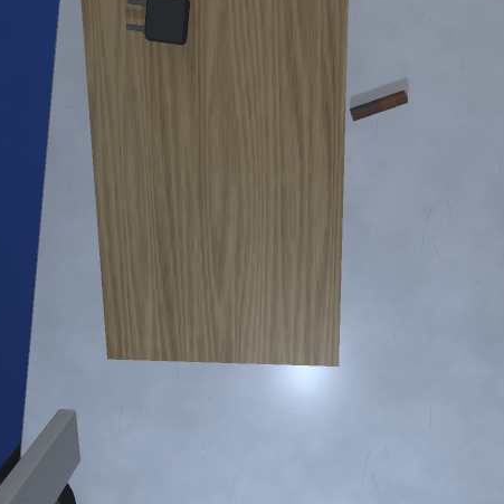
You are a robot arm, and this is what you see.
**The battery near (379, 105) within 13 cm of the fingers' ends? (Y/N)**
N

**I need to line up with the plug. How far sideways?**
left 10.5 cm

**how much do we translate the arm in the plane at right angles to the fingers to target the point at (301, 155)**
left 0.2 cm, then up 1.4 cm

